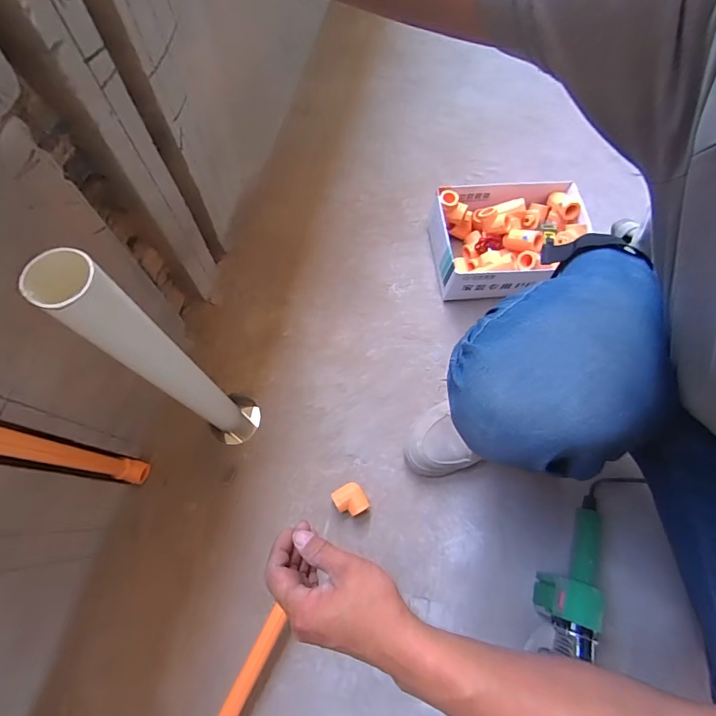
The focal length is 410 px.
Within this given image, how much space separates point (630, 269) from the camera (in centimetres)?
40.0

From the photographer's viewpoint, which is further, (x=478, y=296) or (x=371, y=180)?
(x=371, y=180)

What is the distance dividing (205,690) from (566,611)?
52.4 centimetres

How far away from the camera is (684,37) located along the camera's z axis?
16.1 cm

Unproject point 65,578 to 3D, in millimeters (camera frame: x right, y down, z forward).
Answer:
(-400, 301, 562)

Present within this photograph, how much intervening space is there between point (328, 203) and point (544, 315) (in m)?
0.701

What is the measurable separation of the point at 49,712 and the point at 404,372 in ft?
2.420

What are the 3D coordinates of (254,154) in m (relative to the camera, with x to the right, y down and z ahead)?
(-0.208, -0.411, 0.830)

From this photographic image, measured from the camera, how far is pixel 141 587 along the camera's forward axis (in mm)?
639

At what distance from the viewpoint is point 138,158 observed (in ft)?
1.719

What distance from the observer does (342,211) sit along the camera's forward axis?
0.892 m

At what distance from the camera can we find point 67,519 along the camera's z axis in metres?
0.554

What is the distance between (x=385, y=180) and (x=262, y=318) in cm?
42.9

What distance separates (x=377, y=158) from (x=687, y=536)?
2.850ft

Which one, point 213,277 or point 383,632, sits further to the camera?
point 213,277

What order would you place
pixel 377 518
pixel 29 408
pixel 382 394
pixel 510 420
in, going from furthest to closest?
pixel 382 394, pixel 377 518, pixel 29 408, pixel 510 420

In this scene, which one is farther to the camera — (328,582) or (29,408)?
(29,408)

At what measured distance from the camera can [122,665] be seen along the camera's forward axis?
2.014 ft

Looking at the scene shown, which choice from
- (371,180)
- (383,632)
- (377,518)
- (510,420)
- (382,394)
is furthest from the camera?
(371,180)

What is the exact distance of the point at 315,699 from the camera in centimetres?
59.4

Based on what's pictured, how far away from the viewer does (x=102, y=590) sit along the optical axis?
2.078 ft

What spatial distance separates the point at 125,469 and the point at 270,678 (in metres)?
0.382

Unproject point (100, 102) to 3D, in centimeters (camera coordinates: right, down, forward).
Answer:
(-27.6, -27.4, 44.3)
